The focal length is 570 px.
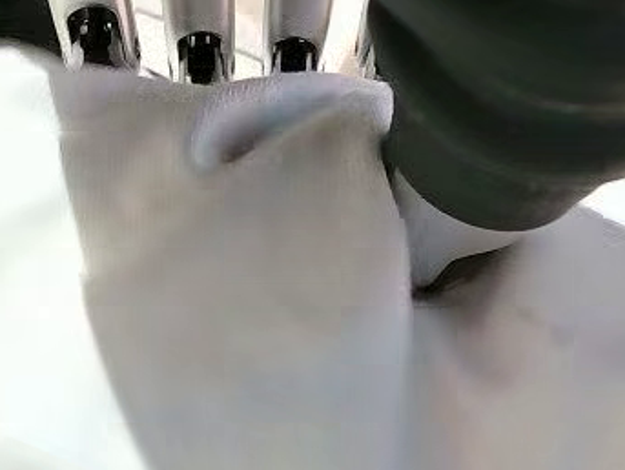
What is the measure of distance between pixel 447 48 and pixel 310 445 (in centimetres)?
6.5

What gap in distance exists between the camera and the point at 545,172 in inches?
3.11

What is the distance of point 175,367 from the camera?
103 mm

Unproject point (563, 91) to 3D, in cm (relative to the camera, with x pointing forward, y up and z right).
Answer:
(6.2, 1.5, 2.6)

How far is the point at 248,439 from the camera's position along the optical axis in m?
0.098

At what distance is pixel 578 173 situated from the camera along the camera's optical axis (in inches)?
3.16

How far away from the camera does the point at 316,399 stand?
3.69 inches

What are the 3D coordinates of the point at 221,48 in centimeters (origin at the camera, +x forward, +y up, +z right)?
(15.5, 5.3, -2.5)

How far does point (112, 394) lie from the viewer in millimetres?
105

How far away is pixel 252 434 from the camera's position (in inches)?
3.84

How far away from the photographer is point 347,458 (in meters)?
0.096

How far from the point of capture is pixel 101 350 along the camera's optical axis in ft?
0.352

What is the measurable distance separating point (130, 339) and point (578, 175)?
79 mm

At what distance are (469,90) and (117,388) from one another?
80 mm

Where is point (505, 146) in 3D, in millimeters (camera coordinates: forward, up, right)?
(75, 11, 24)
